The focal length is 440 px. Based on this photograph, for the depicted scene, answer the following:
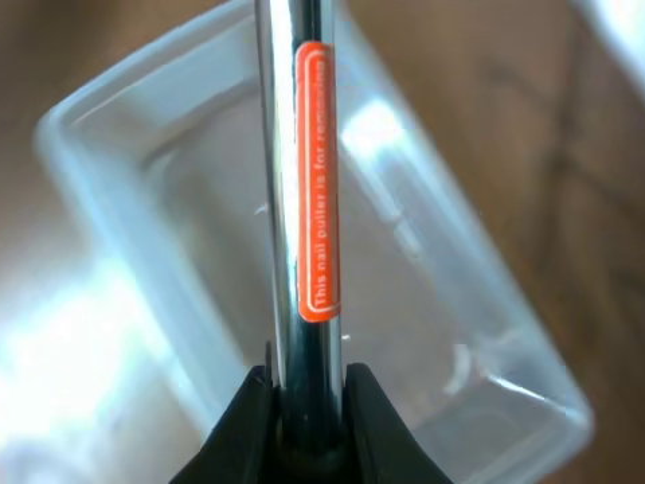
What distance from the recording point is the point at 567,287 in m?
0.349

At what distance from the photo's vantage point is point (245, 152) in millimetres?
345

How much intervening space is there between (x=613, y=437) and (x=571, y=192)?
19.1 centimetres

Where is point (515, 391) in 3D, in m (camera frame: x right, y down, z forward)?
(0.148, 0.116, 0.341)

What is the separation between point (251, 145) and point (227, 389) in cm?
19.1

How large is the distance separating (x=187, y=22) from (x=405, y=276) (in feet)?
0.890

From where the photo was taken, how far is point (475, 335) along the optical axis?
0.343 m

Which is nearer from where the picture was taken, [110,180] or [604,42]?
[110,180]

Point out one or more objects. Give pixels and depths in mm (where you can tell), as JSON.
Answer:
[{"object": "orange label", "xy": [319, 182], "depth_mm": 65}, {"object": "clear container", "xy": [444, 281]}, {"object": "chrome bar", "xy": [289, 162]}]

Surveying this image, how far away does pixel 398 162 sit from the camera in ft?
1.149

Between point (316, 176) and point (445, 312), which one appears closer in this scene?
point (316, 176)

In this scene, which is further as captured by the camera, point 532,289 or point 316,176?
point 532,289

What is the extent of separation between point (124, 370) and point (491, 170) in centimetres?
32.8

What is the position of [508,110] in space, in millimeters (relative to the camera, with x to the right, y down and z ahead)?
(150, -106, 357)

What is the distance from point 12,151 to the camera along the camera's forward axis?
338mm

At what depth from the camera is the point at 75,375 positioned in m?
0.328

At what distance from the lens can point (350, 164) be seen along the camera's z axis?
34.9 cm

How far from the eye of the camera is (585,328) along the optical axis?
1.138ft
